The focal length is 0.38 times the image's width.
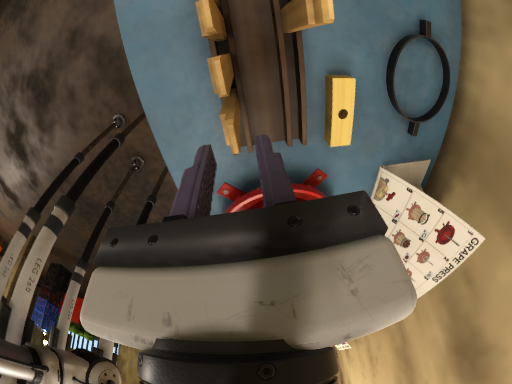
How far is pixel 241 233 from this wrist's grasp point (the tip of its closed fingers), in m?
0.099

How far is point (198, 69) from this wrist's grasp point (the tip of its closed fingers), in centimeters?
19.2

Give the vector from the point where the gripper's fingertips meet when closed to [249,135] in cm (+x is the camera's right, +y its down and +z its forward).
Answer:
(0.6, -5.6, 14.7)

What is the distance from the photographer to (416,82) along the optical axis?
0.255 metres

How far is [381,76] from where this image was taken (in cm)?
25.6

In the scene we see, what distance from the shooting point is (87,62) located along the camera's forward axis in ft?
2.185

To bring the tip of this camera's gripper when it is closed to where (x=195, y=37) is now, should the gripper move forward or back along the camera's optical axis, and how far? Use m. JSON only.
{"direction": "forward", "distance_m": 0.063}

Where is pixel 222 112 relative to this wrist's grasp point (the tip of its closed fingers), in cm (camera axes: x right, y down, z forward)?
(-1.6, -4.5, 2.9)

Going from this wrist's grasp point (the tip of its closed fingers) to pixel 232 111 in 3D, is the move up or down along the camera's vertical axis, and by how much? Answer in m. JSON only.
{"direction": "up", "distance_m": 0.044}

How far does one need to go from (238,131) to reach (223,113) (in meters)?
0.025

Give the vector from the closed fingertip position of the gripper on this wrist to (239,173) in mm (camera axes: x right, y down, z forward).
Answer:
(-16, -4, 231)

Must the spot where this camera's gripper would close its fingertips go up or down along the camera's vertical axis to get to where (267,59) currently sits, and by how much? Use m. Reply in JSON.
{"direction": "up", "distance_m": 0.160}

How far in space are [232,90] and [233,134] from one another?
13.3cm

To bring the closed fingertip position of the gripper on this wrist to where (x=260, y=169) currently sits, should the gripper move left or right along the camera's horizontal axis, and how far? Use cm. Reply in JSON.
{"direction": "right", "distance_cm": 1.9}

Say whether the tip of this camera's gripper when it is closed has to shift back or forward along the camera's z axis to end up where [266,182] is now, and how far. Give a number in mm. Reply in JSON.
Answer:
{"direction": "back", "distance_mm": 50}

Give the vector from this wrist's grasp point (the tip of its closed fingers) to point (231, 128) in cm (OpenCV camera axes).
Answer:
(-0.4, -2.1, 1.0)

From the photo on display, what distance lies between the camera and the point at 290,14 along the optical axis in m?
0.151

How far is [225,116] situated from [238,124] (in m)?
0.040

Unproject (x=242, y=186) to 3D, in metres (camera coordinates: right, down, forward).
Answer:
(-0.028, -0.011, 0.401)

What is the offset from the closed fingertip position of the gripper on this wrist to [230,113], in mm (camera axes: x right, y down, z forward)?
(-7, -41, 23)
